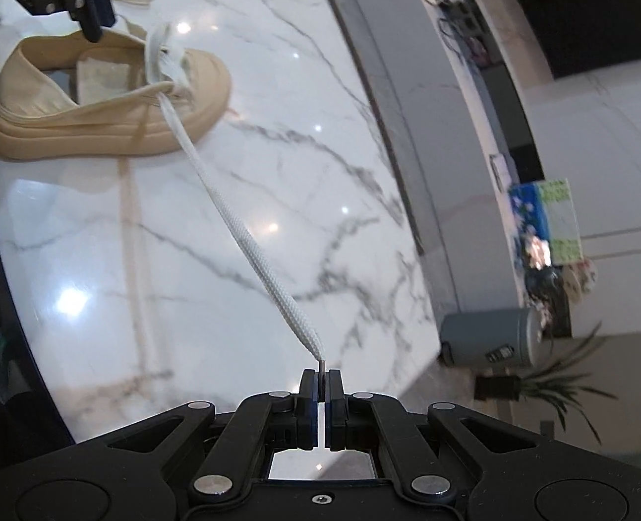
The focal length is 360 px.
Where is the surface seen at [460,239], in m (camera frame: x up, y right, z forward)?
(0.096, 0.606, 1.529)

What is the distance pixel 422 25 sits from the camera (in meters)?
1.339

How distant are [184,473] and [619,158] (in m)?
1.767

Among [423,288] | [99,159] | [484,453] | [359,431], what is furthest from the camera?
[423,288]

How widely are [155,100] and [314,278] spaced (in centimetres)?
27.8

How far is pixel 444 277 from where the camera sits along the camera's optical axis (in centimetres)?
157.0

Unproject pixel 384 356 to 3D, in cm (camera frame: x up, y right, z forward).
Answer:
(-14.2, 9.6, 53.5)

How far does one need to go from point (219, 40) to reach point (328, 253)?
1.049 ft

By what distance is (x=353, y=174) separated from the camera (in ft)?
1.811

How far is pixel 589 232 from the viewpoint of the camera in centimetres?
133.8

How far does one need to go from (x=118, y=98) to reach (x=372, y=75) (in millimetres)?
1449

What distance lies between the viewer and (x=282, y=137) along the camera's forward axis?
18.08 inches

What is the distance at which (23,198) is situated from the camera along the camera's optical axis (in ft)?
0.777

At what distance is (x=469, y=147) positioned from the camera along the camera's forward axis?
1.395 m

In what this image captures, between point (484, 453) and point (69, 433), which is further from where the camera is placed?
point (69, 433)

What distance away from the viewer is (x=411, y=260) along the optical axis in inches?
24.78

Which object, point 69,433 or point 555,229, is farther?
point 555,229

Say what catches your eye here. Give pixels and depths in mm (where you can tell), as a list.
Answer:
- shoe (102, 103): 227 mm
- lace (237, 223)
- worktop (275, 164): 444 mm
